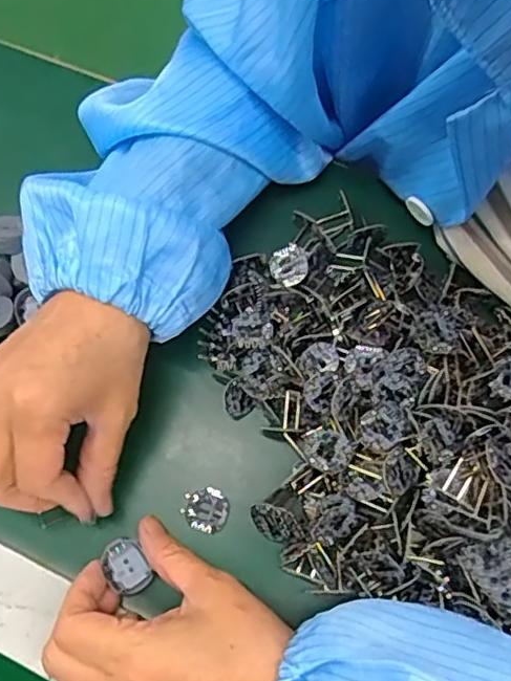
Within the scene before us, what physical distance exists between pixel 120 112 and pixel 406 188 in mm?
170

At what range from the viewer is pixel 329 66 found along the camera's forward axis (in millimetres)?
346

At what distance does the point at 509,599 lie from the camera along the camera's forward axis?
299 millimetres

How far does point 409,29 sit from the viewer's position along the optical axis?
312mm

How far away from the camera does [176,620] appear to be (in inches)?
11.44

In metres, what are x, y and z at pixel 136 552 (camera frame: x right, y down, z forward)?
(-0.064, 0.115, 0.341)

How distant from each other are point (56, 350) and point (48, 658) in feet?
0.489

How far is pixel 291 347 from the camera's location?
36.2 centimetres

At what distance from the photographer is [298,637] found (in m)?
0.280

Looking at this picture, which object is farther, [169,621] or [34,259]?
[34,259]

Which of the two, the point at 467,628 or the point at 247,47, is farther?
the point at 247,47

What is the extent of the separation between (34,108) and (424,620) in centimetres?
40.1

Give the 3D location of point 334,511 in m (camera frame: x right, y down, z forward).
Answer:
(0.040, 0.087, 0.323)

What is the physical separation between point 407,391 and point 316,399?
0.158 ft

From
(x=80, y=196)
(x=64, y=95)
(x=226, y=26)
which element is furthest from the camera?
(x=64, y=95)

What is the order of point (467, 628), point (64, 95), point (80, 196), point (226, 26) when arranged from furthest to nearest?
point (64, 95), point (226, 26), point (80, 196), point (467, 628)

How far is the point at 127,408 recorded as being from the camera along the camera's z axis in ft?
1.061

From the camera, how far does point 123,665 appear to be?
27.5 centimetres

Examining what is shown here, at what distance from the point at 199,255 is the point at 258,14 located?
12.3 centimetres

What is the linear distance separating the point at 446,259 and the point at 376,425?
115 millimetres

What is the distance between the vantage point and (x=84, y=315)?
1.017ft

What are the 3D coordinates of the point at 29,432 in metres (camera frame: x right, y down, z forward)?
(-0.103, 0.042, 0.289)
